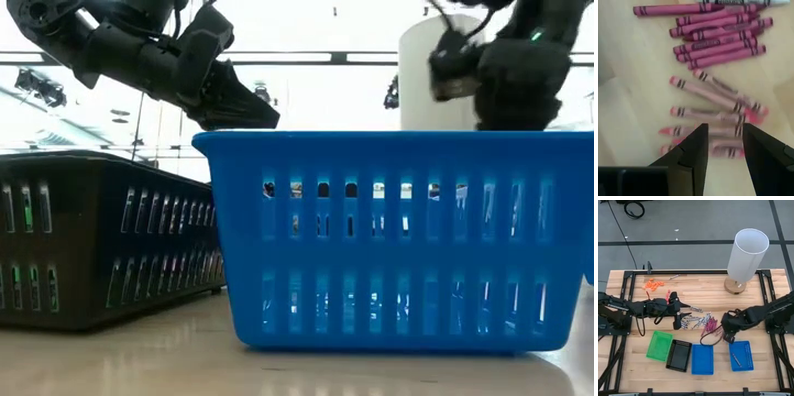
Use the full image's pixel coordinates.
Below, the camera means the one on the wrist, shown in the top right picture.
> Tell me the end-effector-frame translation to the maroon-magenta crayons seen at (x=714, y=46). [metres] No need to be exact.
left by 0.01 metres; up by 0.04 metres; forward by 0.09 metres
